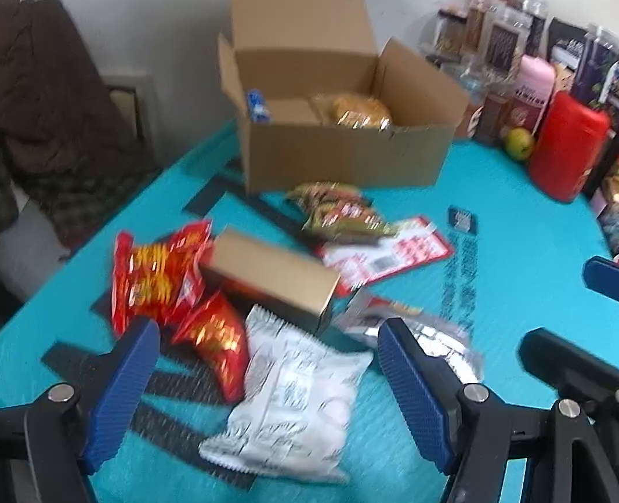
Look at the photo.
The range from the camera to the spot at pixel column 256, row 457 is 17.5 centimetres.
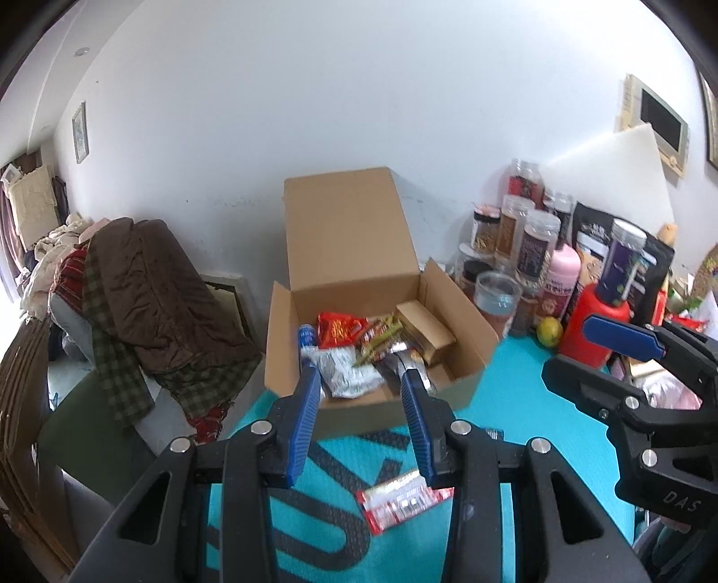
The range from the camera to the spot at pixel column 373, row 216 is 50.5 centimetres.
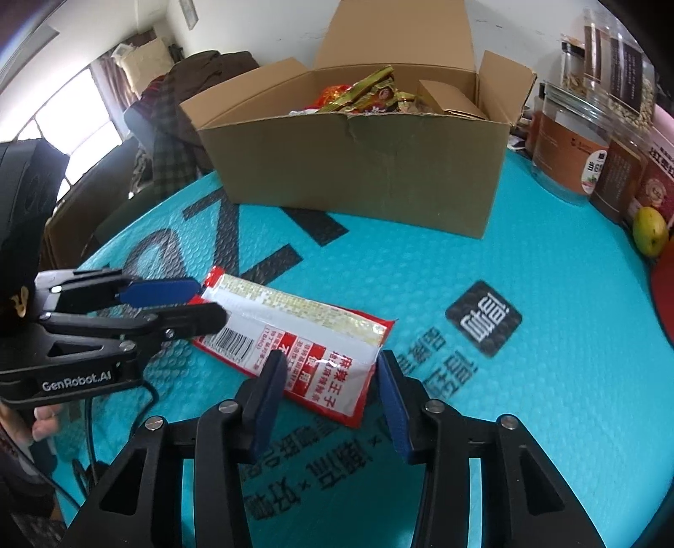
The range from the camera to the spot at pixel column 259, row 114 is 23.1 centimetres.
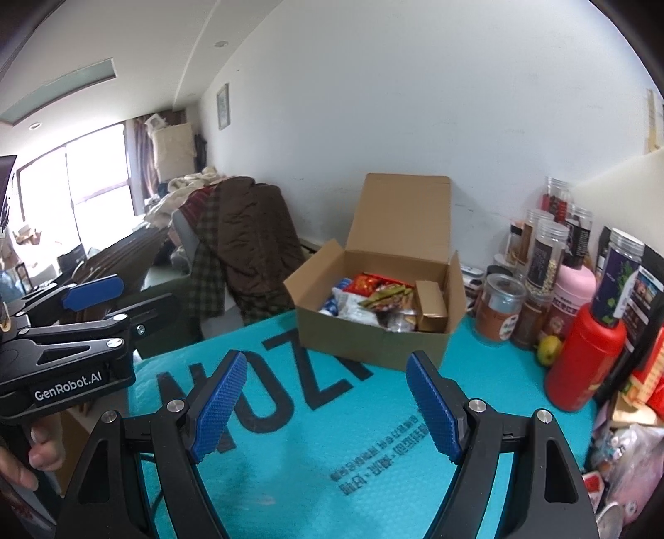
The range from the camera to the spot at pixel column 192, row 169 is 243.4 centimetres.
